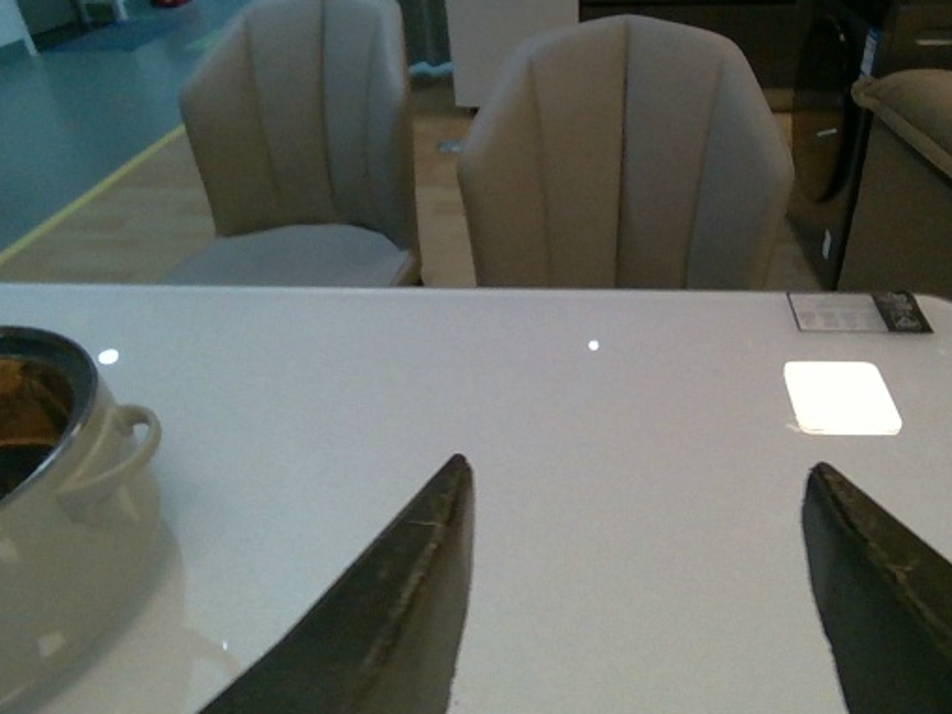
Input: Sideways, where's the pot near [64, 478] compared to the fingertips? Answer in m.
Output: Probably 0.286 metres left.
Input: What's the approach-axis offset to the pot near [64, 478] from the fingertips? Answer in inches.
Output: 8.9 inches.
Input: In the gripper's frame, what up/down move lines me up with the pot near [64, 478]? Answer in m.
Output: The gripper should go 0.207 metres down.
